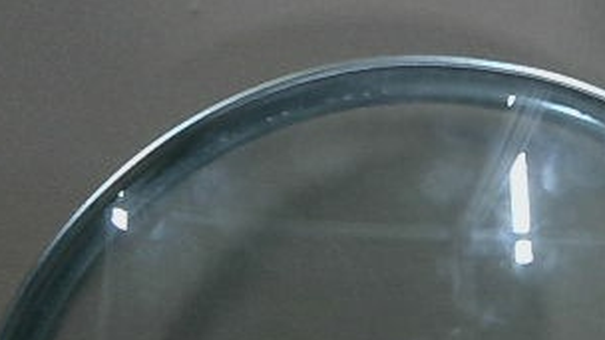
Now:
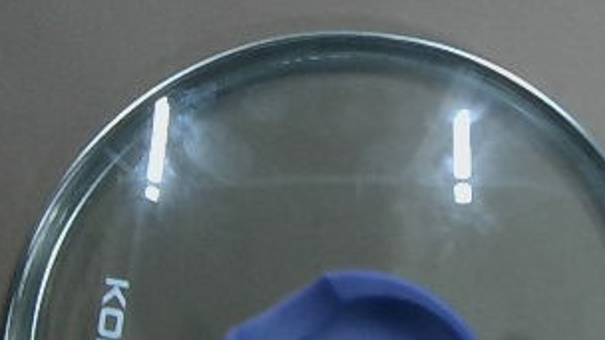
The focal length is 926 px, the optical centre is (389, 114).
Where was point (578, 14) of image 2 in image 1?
out of view
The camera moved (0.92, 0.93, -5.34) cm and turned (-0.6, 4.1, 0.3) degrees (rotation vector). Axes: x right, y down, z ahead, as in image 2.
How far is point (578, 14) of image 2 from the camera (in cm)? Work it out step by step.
Match in image 1: out of view, so can't triangulate
Estimated depth ~ 25.0 cm
